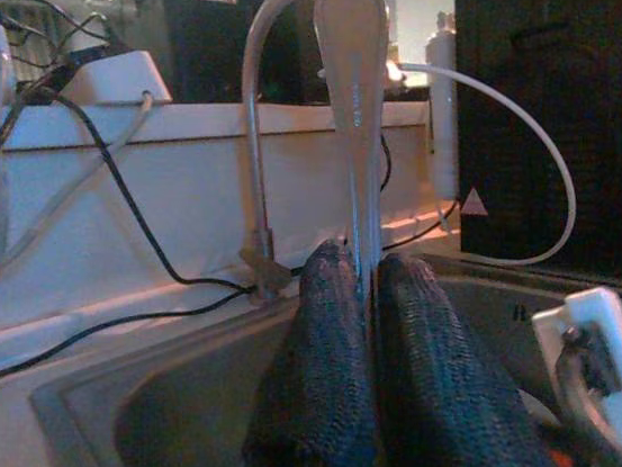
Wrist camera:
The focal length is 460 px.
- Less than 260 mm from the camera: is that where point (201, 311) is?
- no
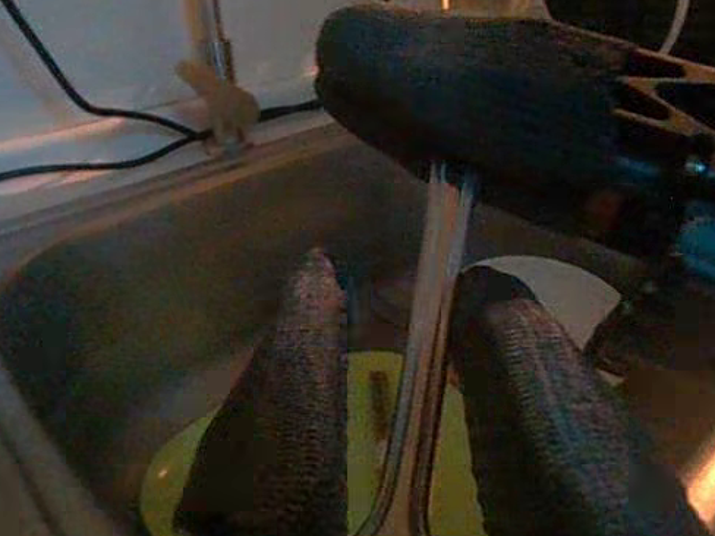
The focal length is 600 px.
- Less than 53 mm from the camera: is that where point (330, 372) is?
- no
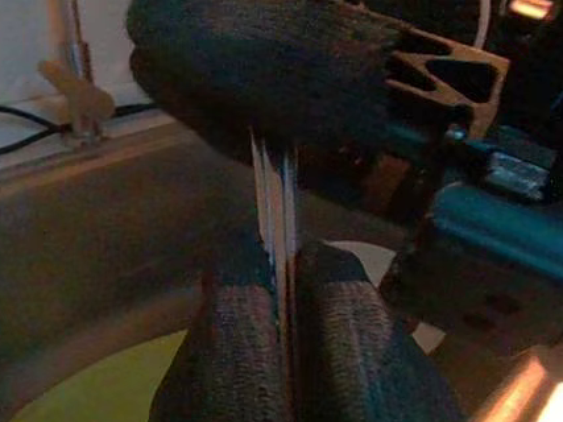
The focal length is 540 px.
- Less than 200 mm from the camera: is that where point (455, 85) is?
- yes
